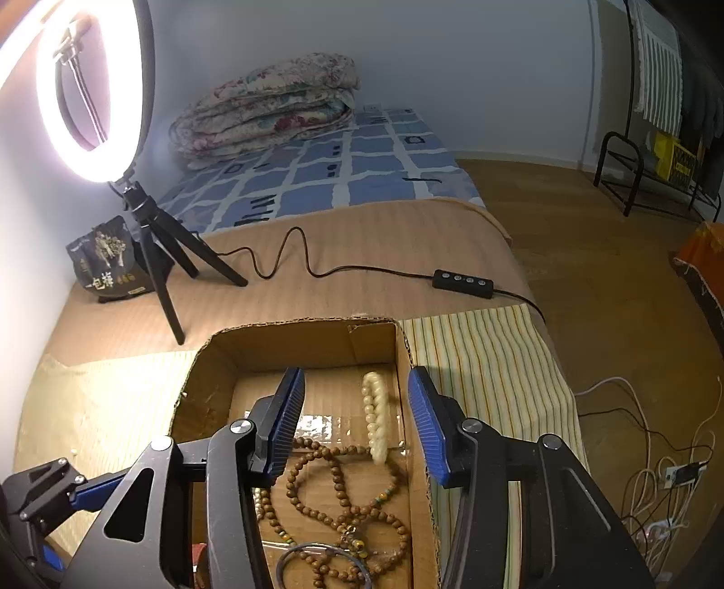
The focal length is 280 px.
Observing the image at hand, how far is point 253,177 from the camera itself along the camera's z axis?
680 mm

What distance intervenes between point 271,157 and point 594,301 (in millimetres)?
1114

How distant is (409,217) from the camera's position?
15.80 inches

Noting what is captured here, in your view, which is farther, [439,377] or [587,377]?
[587,377]

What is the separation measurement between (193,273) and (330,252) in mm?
225

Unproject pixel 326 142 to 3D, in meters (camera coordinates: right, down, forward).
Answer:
(-0.096, -0.513, 0.796)

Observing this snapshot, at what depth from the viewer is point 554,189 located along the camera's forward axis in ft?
3.506

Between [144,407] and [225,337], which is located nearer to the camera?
[225,337]

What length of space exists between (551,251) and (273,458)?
1.032 meters

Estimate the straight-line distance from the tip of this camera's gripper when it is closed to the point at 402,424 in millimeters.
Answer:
96

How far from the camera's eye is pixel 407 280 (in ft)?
1.039

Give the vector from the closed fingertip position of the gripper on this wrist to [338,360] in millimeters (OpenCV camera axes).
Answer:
(-16, 15, 107)

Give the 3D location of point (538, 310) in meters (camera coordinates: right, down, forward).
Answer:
(0.207, 0.011, 0.269)

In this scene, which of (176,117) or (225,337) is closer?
(225,337)

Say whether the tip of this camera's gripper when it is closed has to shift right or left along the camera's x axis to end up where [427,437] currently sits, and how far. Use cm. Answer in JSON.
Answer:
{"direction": "right", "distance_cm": 2.3}

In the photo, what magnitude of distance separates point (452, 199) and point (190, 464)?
0.467m

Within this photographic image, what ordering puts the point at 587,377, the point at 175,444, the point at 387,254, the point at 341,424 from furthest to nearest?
the point at 587,377
the point at 387,254
the point at 341,424
the point at 175,444

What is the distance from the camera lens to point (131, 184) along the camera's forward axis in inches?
8.41

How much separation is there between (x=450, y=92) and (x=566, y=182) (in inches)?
31.24

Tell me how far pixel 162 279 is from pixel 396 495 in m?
0.330

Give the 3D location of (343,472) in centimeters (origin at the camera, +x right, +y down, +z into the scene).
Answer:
(-1.0, 12.9, 18.0)

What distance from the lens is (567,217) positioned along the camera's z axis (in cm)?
91.0

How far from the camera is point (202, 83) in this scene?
0.823m

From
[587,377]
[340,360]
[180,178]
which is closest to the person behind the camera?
[340,360]

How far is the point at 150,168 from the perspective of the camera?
743mm

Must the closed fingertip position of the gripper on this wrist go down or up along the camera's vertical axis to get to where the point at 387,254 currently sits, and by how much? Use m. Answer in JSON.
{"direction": "up", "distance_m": 0.095}

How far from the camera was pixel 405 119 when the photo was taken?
924 millimetres
